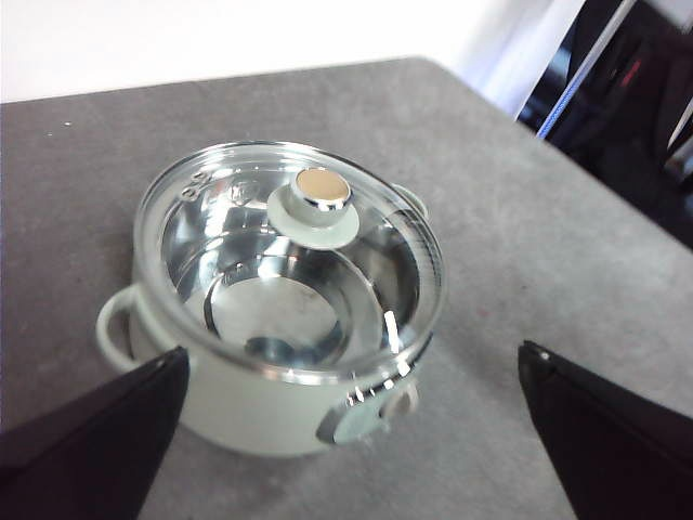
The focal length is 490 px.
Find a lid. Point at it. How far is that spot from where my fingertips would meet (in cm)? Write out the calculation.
Where the fingertips would meet: pixel (354, 360), depth ~ 13.3 cm
Lid: pixel (218, 228), depth ~ 42.7 cm
Ahead = object depth - fingertip depth = 42.7 - 13.3 = 29.4 cm
Right of the fingertips ~ -11.8 cm
Down from the fingertips ~ -5.5 cm
Total distance = sqrt(ahead**2 + right**2 + down**2) = sqrt(29.4**2 + (-11.8)**2 + (-5.5)**2) = 32.2 cm
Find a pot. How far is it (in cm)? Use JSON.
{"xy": [239, 406], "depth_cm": 32.9}
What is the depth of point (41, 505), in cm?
7.7
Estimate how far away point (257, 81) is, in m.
0.789
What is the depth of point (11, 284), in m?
0.438
